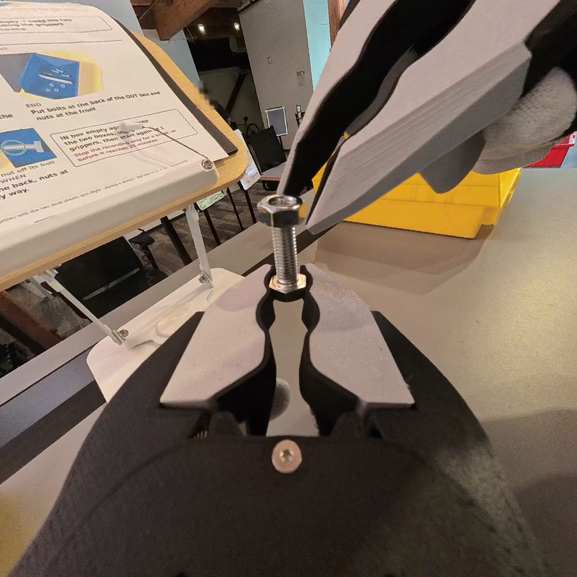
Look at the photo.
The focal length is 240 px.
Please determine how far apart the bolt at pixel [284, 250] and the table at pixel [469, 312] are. approximately 25.0 cm
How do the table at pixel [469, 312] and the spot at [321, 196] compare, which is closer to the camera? the spot at [321, 196]
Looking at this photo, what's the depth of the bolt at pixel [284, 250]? approximately 9.9 cm
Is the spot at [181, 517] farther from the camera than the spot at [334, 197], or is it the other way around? the spot at [334, 197]
